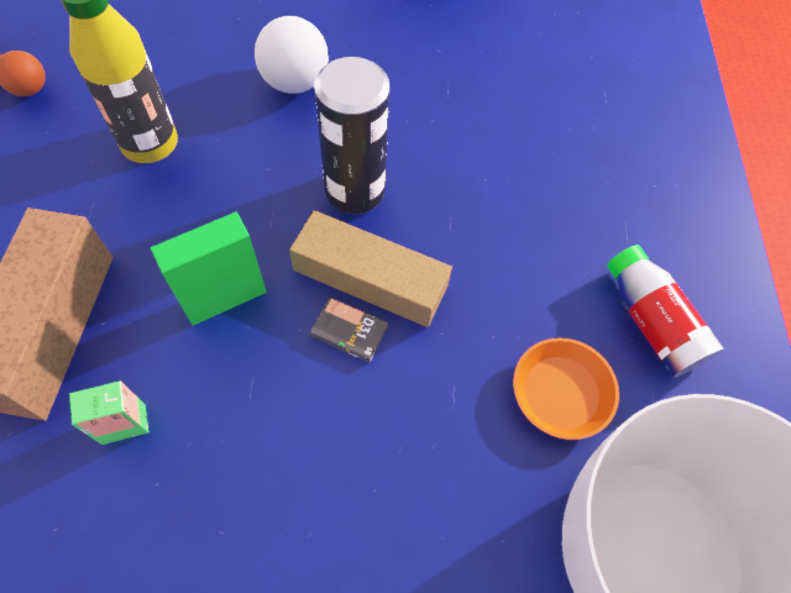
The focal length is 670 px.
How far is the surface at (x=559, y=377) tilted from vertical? Around 90 deg
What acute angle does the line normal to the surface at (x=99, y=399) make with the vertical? Around 0 deg
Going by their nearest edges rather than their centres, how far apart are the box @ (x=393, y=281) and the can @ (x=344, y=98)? Around 0.026 metres
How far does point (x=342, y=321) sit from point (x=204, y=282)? Around 0.109 metres
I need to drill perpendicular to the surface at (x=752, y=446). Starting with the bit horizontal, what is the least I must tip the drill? Around 5 deg
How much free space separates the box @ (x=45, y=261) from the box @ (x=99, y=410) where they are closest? Around 0.037 metres
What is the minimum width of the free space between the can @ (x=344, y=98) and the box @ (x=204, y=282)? Around 0.088 metres
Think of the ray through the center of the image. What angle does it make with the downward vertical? Around 26 deg
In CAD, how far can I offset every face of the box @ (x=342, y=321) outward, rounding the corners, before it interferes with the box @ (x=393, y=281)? Around 0.013 metres
